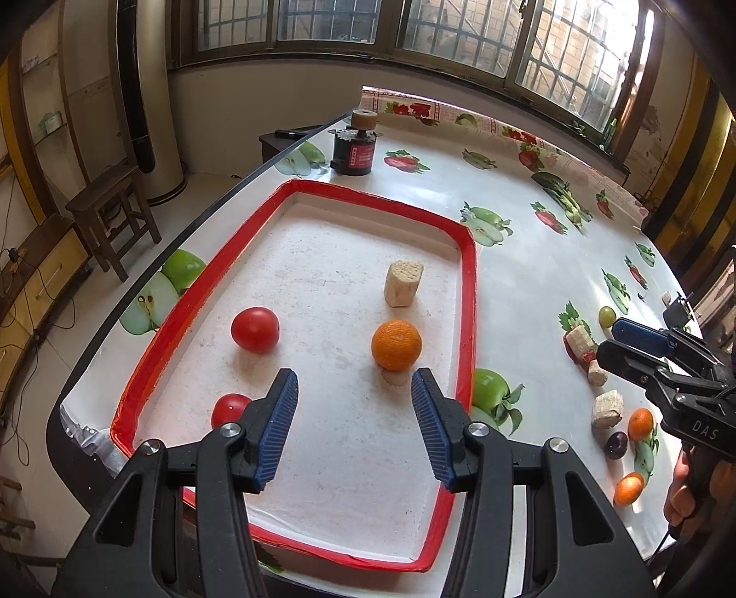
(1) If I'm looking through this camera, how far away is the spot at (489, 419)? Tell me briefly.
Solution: Maybe 18.3 cm.
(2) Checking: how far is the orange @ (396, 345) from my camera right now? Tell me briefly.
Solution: Around 18.0 cm.
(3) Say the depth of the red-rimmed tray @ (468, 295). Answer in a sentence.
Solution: The red-rimmed tray @ (468, 295) sits about 22.9 cm away.
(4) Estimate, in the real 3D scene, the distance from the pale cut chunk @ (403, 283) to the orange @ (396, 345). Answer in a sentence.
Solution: I'd say 5.3 cm.
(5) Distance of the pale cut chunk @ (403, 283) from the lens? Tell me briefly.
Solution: Close to 21.1 cm.
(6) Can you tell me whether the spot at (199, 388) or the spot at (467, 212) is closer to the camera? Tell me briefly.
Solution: the spot at (199, 388)
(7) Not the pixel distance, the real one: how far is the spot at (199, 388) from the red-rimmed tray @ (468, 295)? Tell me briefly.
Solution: roughly 22.3 cm
